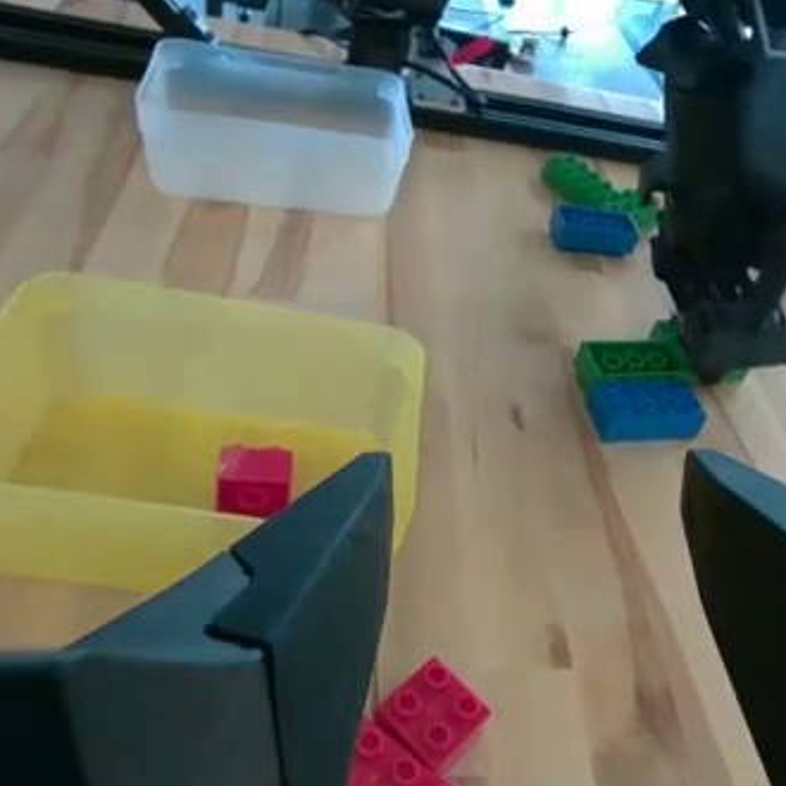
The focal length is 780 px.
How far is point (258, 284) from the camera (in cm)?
49.0
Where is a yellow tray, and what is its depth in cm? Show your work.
Position in the image: (120, 377)
Opposite edges: (142, 589), (181, 293)
Apparent size = √((181 - 142)² + (589 - 293)²) = 299 px
Real size ≈ 13.5 cm
Depth = focal length × real size / apparent size = 780 × 13.5 / 299 = 35.2 cm
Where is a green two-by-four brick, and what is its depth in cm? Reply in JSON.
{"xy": [613, 358], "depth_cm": 48.0}
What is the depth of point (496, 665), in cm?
33.2
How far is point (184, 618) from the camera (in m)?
0.063
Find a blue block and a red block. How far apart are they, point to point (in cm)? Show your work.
Blue block: at (644, 410), depth ≈ 44.9 cm
Red block: at (432, 713), depth ≈ 29.3 cm
Gap across the image ≈ 15.3 cm
Depth gap = 44.9 - 29.3 = 15.6 cm
Total distance = √(gap across the image² + depth gap²) = √(15.3² + 15.6²) = 21.9 cm
